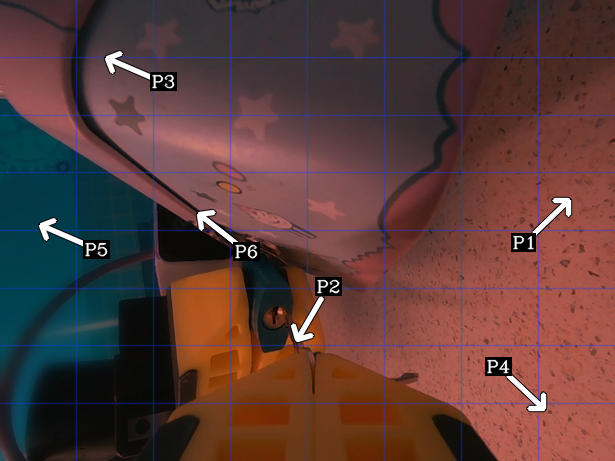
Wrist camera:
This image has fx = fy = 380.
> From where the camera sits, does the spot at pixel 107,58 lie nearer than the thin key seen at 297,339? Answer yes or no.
Yes.
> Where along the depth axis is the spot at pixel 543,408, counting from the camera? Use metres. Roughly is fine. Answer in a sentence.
Relative to the camera, the spot at pixel 543,408 sits at a depth of 0.17 m.
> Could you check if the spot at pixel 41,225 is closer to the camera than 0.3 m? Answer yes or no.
No.
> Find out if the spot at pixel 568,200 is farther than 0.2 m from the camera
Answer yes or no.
No.
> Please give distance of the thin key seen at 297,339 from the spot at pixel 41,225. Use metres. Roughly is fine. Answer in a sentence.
The segment joining the thin key seen at 297,339 and the spot at pixel 41,225 has a length of 0.81 m.
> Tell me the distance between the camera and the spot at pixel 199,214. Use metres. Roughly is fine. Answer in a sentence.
The photo places the spot at pixel 199,214 at a depth of 0.11 m.
